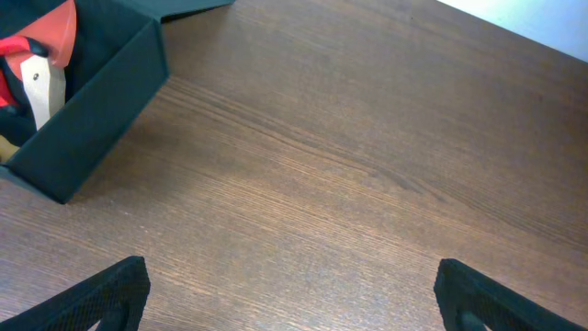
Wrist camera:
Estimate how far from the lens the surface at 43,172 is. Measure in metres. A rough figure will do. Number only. 0.23
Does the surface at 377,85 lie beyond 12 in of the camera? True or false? true
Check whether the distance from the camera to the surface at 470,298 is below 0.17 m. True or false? true
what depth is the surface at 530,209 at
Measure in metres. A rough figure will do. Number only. 0.40
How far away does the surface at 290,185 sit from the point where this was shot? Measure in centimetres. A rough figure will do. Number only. 33
